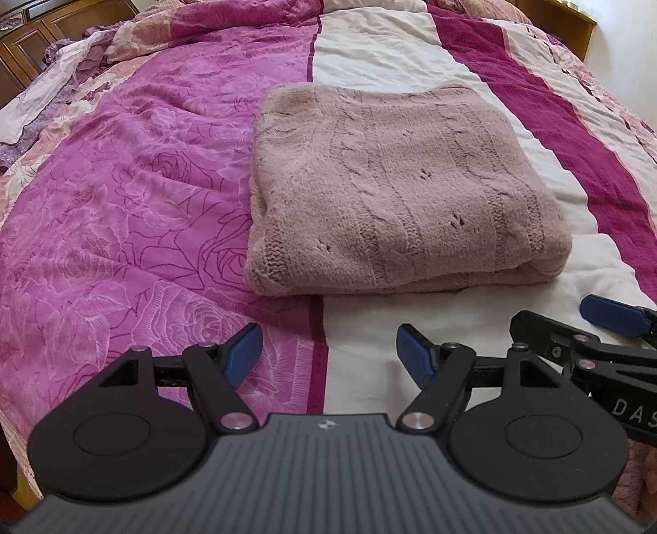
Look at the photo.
**Can you tell if pixel (x=291, y=316) is closer to the camera than pixel (x=236, y=203)?
(A) Yes
(B) No**
A

**Which is closer to the camera if you compare pixel (x=369, y=192) and pixel (x=226, y=19)?
(A) pixel (x=369, y=192)
(B) pixel (x=226, y=19)**
A

**Give me the range from the camera to pixel (x=538, y=372).
(A) 13.4cm
(B) 1.8cm
(C) 6.8cm
(D) 3.5cm**
C

